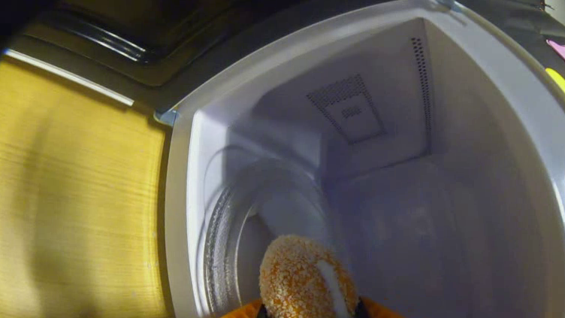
Input: From the camera, how far is the point at (196, 272)?
Output: 0.120 m
Input: The point at (232, 275) is how far from the camera?
Output: 0.136 m
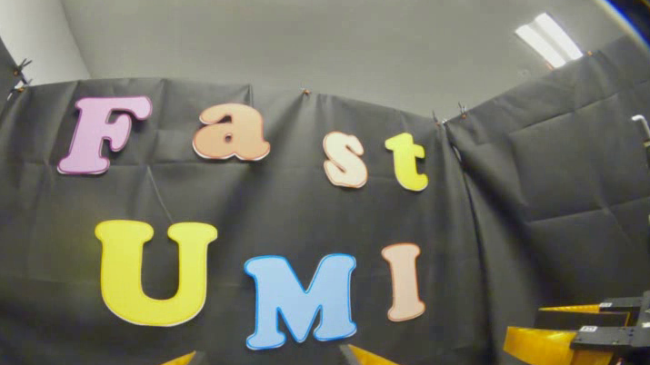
Input: From the camera, how far is the point at (118, 132)?
Output: 0.768 m
Input: The point at (240, 326) is how far from the camera?
Output: 0.666 m
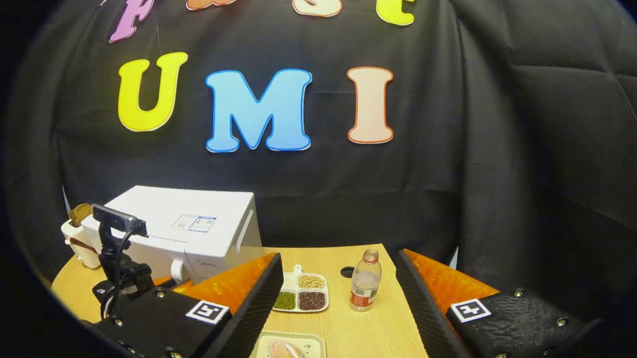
Input: From the camera, how far is the point at (210, 21)?
Output: 0.529 m
Input: The microwave at pixel (196, 230) is how far from the camera?
Output: 0.394 m
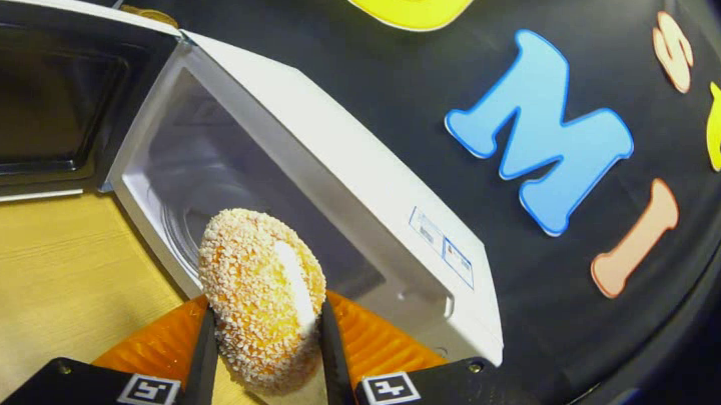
Input: From the camera, how far is the point at (42, 186)?
Output: 0.212 m
Input: The point at (69, 98) is how far from the camera?
Output: 0.173 m
